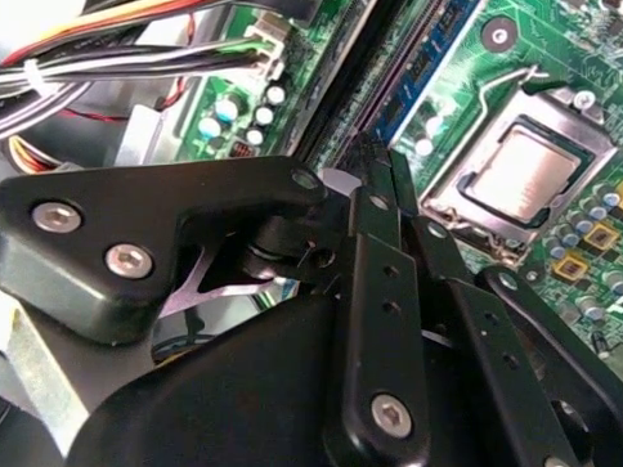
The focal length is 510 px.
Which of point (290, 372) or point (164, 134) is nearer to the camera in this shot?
point (290, 372)

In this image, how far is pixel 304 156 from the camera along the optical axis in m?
0.191

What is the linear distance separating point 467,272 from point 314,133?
85 mm

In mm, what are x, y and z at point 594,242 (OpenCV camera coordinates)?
(114, 4, 200)

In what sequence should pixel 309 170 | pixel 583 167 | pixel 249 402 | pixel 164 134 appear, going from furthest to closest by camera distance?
pixel 164 134 → pixel 583 167 → pixel 309 170 → pixel 249 402

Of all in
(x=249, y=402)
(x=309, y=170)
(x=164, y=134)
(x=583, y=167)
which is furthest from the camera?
(x=164, y=134)

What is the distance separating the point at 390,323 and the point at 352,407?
0.067 ft

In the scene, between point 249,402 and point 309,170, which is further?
point 309,170

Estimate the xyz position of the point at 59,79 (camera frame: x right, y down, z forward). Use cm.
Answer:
(-6.2, -3.8, 12.7)

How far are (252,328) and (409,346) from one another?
0.080 ft

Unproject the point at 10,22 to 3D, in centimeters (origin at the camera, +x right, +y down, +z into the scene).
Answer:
(-11.3, -8.0, 19.1)

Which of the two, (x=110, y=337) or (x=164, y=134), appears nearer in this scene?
(x=110, y=337)

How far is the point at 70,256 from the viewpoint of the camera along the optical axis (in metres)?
0.072

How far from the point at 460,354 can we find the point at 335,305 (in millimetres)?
24

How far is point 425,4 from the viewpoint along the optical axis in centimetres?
15.7

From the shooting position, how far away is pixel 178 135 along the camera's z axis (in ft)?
0.667

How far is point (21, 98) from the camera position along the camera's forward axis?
0.443 ft

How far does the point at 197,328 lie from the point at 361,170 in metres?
0.156

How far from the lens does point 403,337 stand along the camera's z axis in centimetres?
8.1

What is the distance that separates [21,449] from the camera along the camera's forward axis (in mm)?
218

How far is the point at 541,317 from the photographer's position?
4.51 inches

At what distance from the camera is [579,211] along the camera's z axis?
0.193 meters

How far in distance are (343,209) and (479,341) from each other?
0.167 ft
